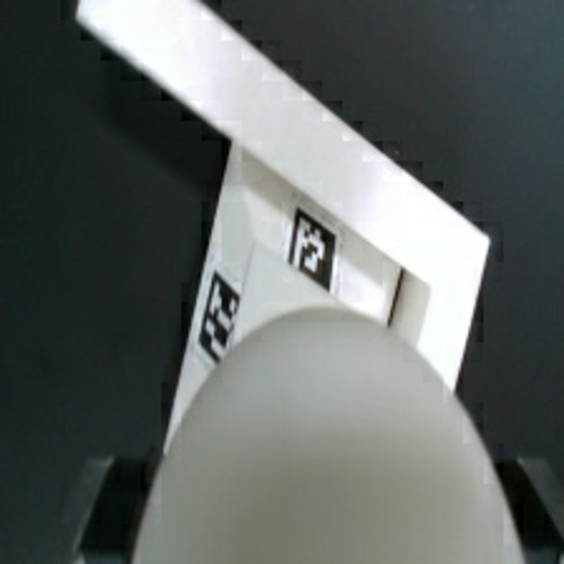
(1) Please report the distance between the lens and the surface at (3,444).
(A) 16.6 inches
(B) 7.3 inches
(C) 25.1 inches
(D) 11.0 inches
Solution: (B)
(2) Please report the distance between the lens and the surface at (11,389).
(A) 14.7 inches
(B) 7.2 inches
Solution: (B)
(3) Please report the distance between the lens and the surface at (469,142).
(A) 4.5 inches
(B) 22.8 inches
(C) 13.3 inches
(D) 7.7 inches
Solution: (D)
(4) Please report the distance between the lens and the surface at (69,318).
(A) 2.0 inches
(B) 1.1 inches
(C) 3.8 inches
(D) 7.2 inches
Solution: (D)
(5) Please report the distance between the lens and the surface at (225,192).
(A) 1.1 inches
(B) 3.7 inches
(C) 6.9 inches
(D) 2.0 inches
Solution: (C)
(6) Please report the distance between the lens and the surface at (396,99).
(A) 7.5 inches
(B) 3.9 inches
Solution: (A)
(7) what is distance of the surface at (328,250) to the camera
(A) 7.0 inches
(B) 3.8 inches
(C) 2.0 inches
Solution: (A)
